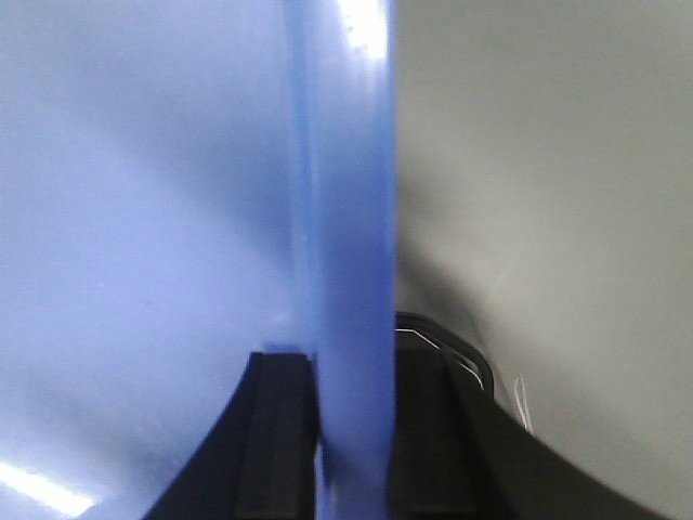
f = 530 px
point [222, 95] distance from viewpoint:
0.12 metres
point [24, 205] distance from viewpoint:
0.13 metres
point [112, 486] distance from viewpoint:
0.16 metres
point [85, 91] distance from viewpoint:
0.12 metres
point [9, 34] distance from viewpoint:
0.12 metres
